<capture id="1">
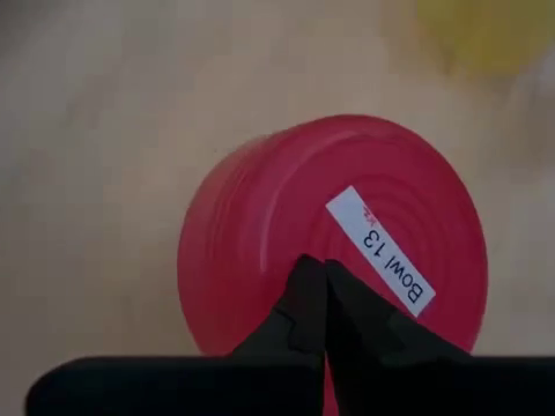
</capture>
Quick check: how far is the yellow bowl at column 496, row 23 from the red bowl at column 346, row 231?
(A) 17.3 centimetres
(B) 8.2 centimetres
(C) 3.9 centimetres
A
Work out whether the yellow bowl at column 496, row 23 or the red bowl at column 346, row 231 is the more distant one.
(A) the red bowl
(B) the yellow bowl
B
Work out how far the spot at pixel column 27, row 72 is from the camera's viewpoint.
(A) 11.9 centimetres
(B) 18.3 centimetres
A
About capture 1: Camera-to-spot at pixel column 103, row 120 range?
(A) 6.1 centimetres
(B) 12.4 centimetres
B
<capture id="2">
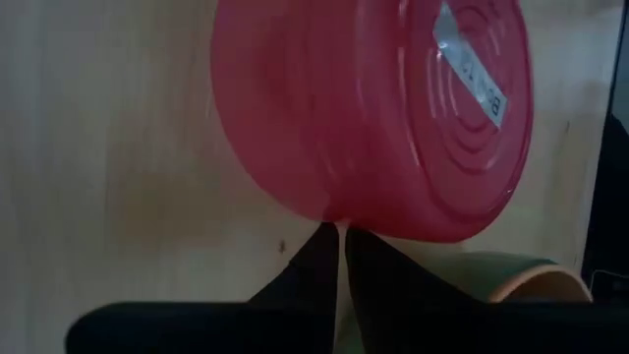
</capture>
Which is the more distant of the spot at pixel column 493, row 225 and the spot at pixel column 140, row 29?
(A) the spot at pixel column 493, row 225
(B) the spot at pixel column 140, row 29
A
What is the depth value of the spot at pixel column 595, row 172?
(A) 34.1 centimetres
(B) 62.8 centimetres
A
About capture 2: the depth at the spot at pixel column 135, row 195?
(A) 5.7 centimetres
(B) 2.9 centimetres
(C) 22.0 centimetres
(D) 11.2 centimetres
D
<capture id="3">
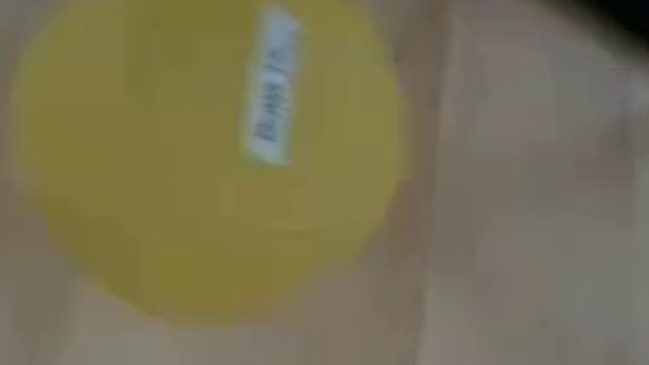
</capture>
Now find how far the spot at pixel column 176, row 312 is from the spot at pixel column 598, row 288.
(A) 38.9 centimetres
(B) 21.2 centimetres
B
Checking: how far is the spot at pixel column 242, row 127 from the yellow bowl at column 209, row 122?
0.9 centimetres
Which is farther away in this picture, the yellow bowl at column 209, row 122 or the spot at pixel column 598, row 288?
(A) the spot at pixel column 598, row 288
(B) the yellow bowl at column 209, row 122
A
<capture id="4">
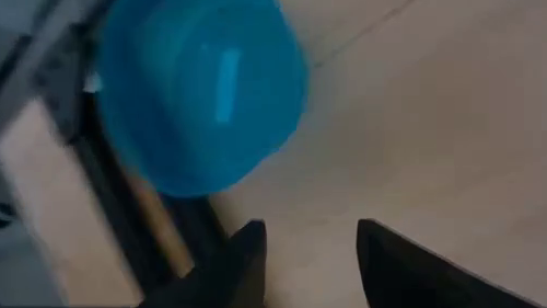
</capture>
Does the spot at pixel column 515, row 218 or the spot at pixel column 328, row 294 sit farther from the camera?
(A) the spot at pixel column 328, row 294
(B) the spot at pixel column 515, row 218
A
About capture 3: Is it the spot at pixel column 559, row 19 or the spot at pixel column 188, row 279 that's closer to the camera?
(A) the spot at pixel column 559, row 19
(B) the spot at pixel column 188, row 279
B
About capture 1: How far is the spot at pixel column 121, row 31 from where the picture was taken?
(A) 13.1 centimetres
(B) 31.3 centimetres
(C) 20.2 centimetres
A
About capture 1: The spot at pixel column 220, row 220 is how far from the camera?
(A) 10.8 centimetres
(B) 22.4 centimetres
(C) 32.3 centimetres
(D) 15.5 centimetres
A
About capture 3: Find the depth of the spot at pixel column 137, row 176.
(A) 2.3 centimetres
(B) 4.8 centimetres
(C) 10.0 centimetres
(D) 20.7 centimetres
D
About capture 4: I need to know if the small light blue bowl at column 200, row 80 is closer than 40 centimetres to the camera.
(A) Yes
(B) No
A
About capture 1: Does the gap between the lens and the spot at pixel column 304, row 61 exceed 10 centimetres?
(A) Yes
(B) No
A
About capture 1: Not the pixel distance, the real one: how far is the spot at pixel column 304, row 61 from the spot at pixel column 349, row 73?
2.2 centimetres
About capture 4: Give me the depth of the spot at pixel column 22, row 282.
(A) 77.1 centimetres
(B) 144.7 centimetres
B
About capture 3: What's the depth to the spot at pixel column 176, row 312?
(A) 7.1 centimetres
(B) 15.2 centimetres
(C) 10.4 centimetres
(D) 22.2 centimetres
D
